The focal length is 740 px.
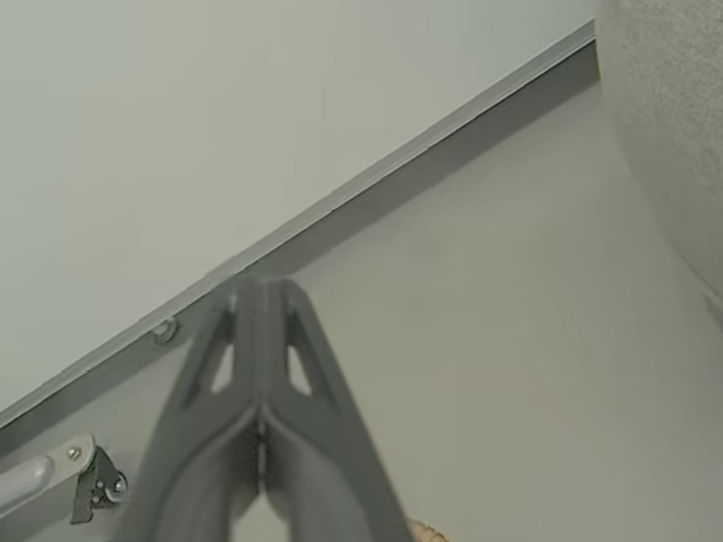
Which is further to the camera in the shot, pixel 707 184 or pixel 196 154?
pixel 196 154

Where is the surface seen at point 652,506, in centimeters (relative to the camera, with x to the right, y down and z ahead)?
(18.1, 14.9, 51.0)

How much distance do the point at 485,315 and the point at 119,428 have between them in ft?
1.44

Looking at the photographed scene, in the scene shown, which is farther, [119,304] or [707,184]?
[119,304]

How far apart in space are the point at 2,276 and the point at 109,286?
10.8 centimetres

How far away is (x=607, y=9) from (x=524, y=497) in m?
0.34

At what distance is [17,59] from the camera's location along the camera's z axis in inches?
22.10

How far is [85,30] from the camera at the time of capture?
0.56 metres

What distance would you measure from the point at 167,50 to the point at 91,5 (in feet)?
0.24

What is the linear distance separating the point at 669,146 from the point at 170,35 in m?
0.40

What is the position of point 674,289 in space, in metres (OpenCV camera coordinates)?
(0.224, 0.013, 0.584)

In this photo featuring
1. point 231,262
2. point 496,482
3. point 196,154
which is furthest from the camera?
point 231,262

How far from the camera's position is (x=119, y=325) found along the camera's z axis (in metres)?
0.78

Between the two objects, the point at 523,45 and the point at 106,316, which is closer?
the point at 523,45

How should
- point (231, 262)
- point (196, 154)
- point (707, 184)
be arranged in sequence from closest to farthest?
point (707, 184) < point (196, 154) < point (231, 262)

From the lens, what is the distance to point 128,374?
0.87 m

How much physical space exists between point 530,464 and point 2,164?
500mm

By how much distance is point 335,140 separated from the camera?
69.5cm

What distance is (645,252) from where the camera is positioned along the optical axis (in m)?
0.61

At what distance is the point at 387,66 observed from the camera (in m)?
0.66

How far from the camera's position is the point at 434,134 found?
28.28 inches

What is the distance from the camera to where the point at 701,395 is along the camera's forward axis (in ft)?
1.75

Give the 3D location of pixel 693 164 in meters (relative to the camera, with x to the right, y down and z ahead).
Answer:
(0.135, -0.044, 0.329)
